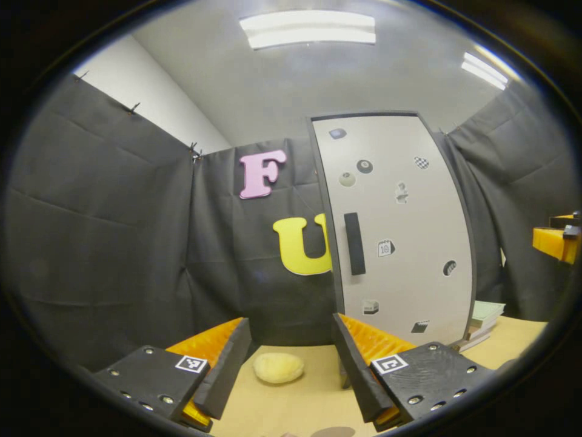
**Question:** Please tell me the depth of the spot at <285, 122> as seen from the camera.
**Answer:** Roughly 216.8 cm from the viewpoint.

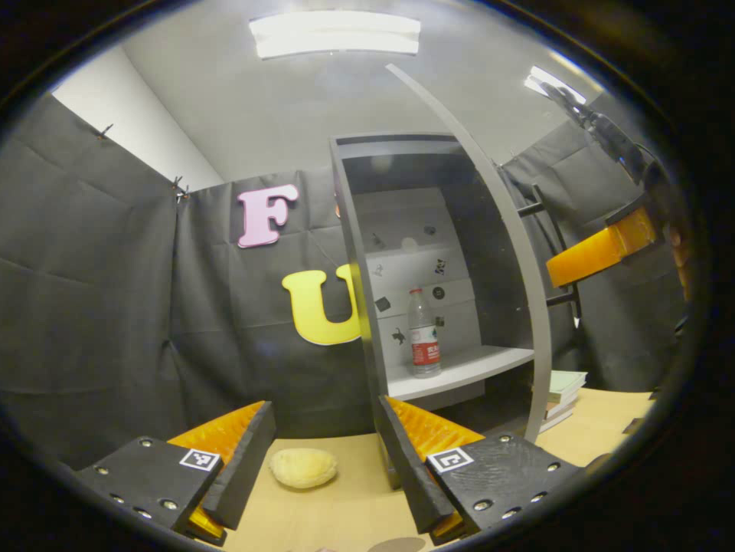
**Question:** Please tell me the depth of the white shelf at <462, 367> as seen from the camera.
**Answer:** Roughly 49.6 cm from the viewpoint.

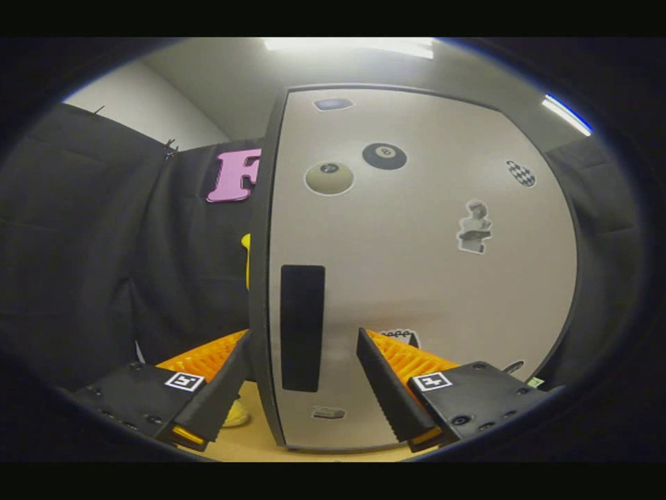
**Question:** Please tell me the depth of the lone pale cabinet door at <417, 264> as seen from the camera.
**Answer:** Roughly 17.1 cm from the viewpoint.

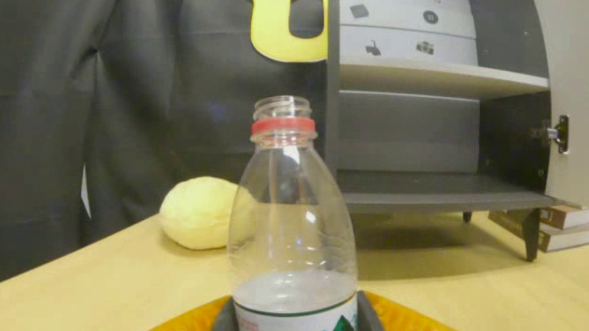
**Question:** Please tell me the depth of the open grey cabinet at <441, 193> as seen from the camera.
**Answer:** Roughly 37.8 cm from the viewpoint.

